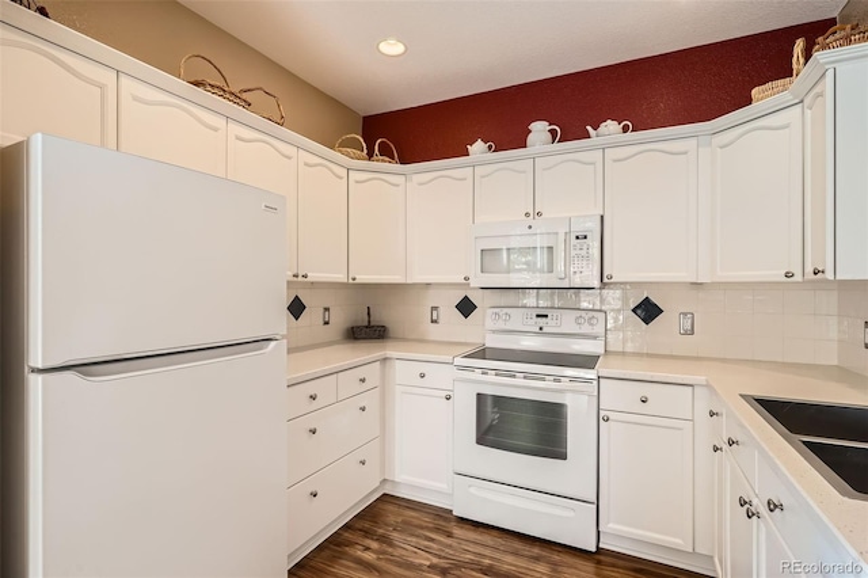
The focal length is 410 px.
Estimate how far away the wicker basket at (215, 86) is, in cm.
186.3
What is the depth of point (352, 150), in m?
2.766
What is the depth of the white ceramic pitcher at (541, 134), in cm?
252.1
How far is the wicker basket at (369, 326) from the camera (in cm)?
304.8
